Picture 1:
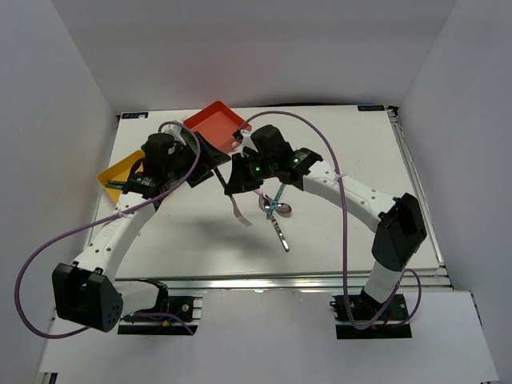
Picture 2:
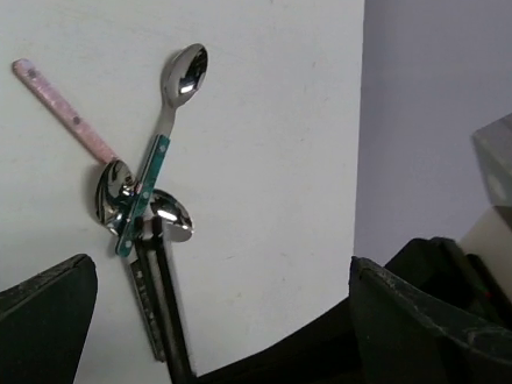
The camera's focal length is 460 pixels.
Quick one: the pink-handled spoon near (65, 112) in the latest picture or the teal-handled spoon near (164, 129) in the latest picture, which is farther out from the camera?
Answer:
The teal-handled spoon sits farther back.
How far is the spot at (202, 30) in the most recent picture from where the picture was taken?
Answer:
47.0 cm, roughly.
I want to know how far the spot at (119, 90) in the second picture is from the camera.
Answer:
39.0 cm or so.
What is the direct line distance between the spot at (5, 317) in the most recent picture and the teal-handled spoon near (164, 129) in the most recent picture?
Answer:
Roughly 35.5 cm.
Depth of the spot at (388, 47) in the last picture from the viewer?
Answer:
Roughly 82.7 cm from the viewpoint.
